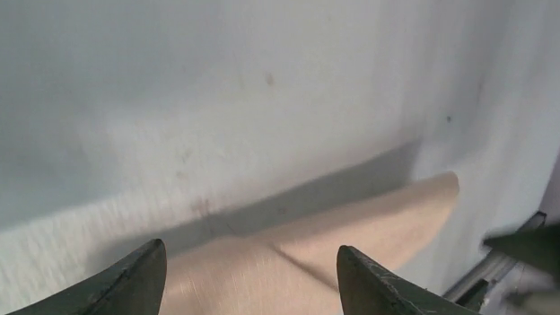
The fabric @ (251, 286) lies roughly 2 inches from the fingertips.
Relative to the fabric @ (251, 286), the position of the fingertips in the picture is higher.
